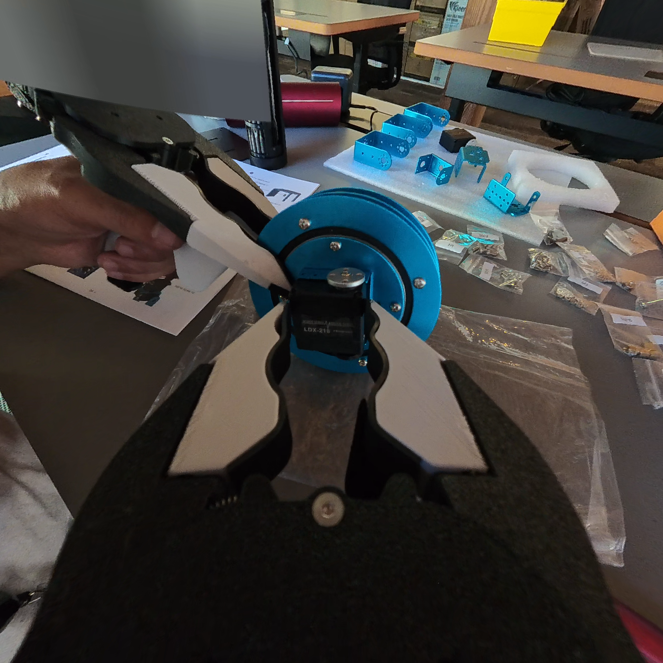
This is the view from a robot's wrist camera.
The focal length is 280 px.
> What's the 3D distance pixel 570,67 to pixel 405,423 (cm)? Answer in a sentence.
The Euclidean distance from pixel 570,67 to pixel 405,423 measures 129.9 cm.
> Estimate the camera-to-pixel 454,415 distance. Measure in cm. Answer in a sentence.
Measured from the camera, pixel 454,415 is 7.4 cm away.
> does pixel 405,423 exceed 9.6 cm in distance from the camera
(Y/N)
N.
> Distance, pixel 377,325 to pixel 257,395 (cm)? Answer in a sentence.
Pixel 377,325 and pixel 257,395 are 5.5 cm apart.
